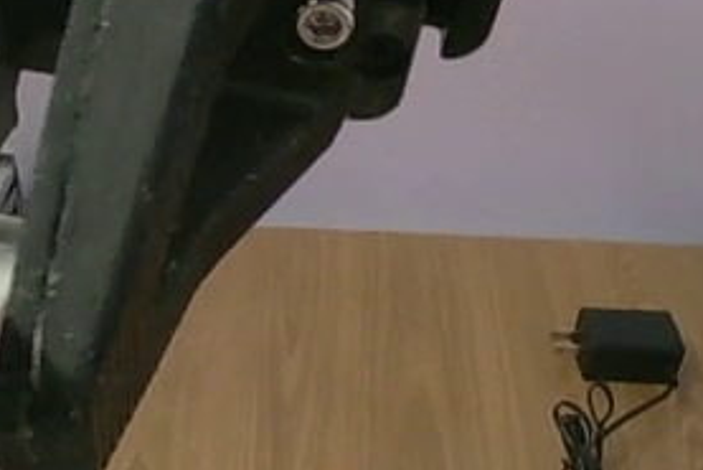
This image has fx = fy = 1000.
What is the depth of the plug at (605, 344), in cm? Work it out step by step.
Actual size: about 6.7 cm
Edge pixels: (556, 342), (683, 348)
Size in pixels = sqrt((683 - 556)^2 + (348 - 342)^2) = 127 px
Distance from the camera = focal length * actual size / size in pixels = 1000 * 6.7 / 127 = 52.8 cm
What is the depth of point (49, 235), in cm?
6.2
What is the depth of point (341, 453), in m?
0.489
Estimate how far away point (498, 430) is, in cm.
50.2
